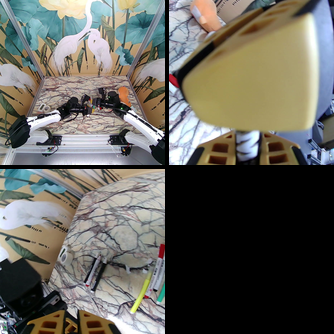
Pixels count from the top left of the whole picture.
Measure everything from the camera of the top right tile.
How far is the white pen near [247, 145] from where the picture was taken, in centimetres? I'd say 5 centimeters.
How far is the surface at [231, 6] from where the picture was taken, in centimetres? The camera is 52 centimeters from the surface at [231, 6].
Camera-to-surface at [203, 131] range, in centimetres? It's roughly 25 centimeters from the lens.
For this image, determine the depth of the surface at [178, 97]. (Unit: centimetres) Roughly 24 centimeters from the viewpoint.
